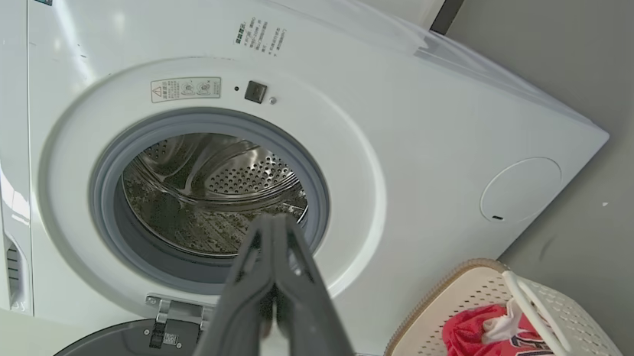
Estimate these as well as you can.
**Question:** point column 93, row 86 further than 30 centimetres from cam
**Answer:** Yes

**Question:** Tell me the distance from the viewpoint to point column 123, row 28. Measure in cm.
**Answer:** 36.7 centimetres

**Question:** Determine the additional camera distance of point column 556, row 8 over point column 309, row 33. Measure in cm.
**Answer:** 33.2 centimetres

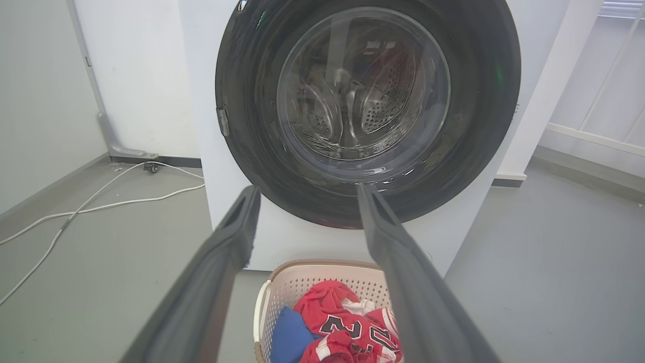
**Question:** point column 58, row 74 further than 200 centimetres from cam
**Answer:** No

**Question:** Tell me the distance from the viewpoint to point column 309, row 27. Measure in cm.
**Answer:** 38.8 centimetres

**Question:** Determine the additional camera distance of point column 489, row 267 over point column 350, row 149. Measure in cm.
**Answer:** 23.2 centimetres

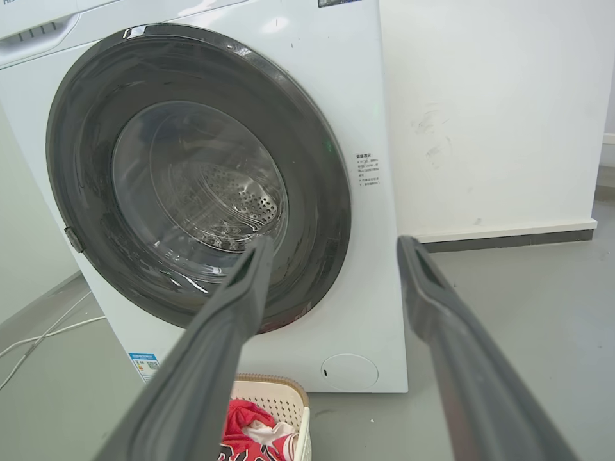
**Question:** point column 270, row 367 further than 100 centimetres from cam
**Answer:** No

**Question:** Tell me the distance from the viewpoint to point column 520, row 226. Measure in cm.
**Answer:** 102.4 centimetres

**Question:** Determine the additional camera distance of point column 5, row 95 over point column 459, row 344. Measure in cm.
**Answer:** 42.8 centimetres

